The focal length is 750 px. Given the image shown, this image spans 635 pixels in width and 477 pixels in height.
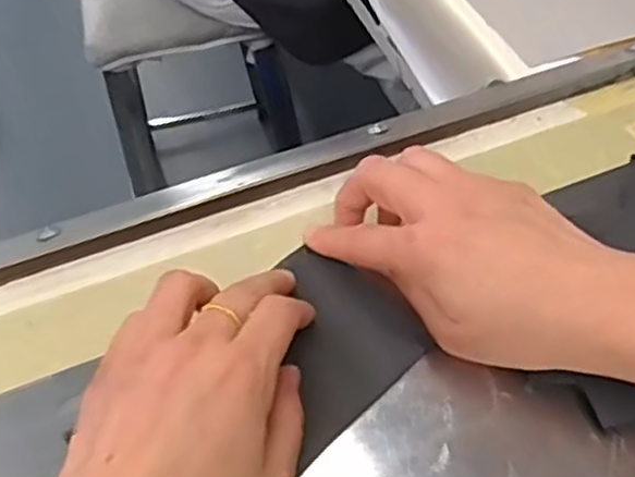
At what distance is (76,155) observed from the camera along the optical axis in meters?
2.048

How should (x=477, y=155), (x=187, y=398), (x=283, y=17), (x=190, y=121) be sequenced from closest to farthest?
1. (x=187, y=398)
2. (x=477, y=155)
3. (x=283, y=17)
4. (x=190, y=121)

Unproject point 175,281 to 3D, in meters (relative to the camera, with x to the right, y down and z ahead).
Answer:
(-0.056, 0.017, 0.307)

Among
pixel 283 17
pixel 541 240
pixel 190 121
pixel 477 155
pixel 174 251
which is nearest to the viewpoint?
pixel 541 240

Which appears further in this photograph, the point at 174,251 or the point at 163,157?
the point at 163,157

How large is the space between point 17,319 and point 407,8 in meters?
0.626

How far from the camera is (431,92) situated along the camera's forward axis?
85.4 centimetres

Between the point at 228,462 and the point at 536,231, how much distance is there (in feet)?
0.490

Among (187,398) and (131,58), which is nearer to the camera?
(187,398)

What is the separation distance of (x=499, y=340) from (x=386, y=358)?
6.1cm

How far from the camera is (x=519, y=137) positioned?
41.7cm

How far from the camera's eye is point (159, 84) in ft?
5.617

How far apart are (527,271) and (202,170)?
5.179ft

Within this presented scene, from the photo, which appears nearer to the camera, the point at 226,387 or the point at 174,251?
the point at 226,387

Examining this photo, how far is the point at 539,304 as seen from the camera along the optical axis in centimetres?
28.4

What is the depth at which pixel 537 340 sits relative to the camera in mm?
284

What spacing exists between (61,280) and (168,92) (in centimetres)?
141.2

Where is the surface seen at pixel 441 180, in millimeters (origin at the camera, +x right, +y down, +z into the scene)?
(54, -25, 324)

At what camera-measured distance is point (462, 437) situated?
0.310 meters

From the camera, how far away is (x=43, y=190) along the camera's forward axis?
6.495ft

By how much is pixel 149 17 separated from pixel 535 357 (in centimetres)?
107.7

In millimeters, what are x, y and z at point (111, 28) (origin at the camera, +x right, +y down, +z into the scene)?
(-323, -332, 1223)

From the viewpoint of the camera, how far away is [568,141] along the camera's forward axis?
413 millimetres
